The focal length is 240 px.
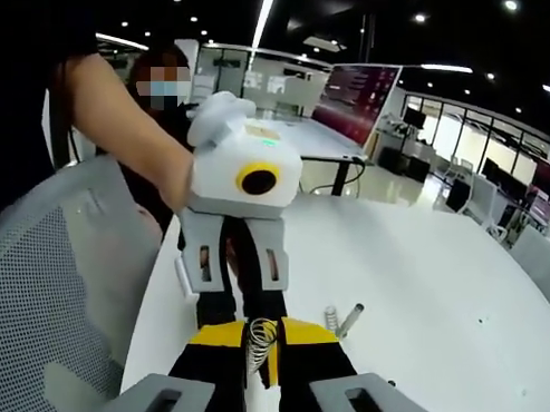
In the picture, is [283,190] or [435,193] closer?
[283,190]

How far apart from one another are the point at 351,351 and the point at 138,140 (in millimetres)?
340

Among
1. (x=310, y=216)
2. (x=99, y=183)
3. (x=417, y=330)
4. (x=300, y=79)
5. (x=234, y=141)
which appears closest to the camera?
(x=234, y=141)

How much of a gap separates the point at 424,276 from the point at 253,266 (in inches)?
16.26

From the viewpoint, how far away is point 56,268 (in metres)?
0.14

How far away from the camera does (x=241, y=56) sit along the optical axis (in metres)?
4.99

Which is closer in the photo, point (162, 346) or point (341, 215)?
point (162, 346)

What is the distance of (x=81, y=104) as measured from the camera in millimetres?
184

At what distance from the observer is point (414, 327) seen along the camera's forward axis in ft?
0.93

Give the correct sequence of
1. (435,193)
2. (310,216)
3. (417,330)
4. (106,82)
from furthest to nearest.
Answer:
(435,193)
(310,216)
(417,330)
(106,82)

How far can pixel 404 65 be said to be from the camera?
4262 mm

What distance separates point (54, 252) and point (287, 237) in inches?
14.75

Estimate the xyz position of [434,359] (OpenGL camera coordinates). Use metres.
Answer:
(0.238, -0.213, -0.228)

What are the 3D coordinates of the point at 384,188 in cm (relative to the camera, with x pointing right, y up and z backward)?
(180.1, 29.9, -359.9)

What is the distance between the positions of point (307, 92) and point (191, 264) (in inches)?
233.09

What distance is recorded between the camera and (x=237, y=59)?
5028 millimetres

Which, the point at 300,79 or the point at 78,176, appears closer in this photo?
the point at 78,176

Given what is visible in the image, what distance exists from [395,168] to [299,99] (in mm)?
2753

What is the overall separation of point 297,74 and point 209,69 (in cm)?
219.2

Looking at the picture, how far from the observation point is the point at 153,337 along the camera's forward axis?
0.20 meters

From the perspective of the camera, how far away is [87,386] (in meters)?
0.12

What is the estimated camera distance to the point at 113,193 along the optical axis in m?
0.26

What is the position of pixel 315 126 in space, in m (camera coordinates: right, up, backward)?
(0.133, 0.260, -0.735)
